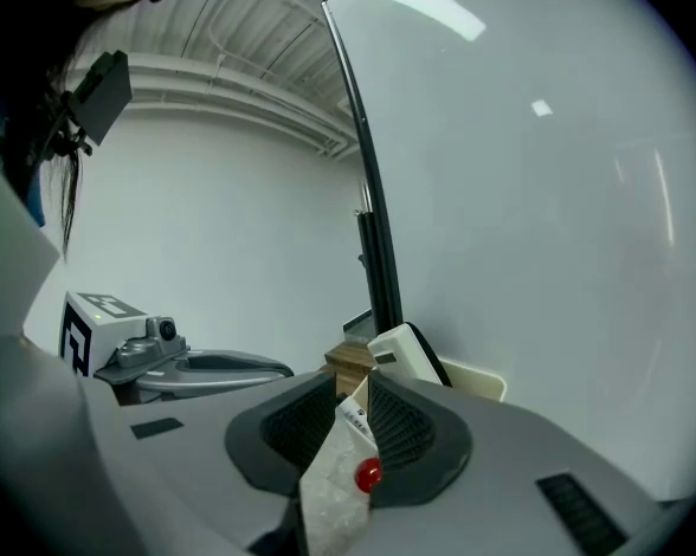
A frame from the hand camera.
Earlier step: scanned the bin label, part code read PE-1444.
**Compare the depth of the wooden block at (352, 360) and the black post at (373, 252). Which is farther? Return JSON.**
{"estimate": "wooden block"}

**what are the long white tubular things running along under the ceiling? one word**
Pipes

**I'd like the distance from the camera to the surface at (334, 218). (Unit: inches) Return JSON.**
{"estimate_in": 82.1}

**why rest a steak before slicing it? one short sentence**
Resting lets the juices settle so less runs out when you cut it.

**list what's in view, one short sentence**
There's a grey gripper with a whitish item that has a red spot, a second grey device with a marker cube, black posts, something brown and wooden, a white wall and ceiling pipes.

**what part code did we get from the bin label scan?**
PE-1444

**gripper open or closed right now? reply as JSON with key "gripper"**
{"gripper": "closed"}

